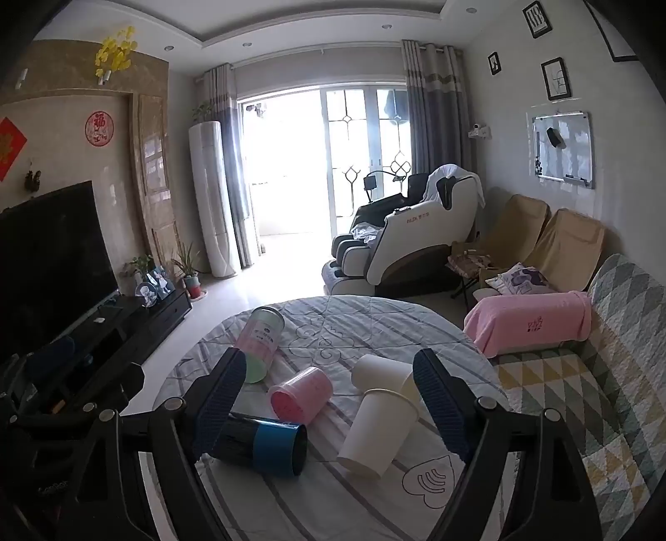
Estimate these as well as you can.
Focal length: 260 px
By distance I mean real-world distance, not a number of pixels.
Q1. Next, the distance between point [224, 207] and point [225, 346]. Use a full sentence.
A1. Between point [224, 207] and point [225, 346], the distance is 7.9 feet.

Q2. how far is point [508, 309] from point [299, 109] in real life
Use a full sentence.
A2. A string stretched from point [299, 109] to point [508, 309] would measure 10.6 feet.

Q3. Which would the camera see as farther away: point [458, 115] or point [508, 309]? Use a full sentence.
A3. When point [458, 115] and point [508, 309] are compared by camera distance, the farther is point [458, 115].

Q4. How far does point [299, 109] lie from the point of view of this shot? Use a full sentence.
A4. From the viewpoint of this photo, point [299, 109] is 8.9 feet away.

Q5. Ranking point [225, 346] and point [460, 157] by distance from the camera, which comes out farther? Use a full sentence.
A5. Seen from the camera, of point [225, 346] and point [460, 157] the further one is point [460, 157].

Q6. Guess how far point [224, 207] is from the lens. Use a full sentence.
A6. The range from the camera to point [224, 207] is 8.1 feet.

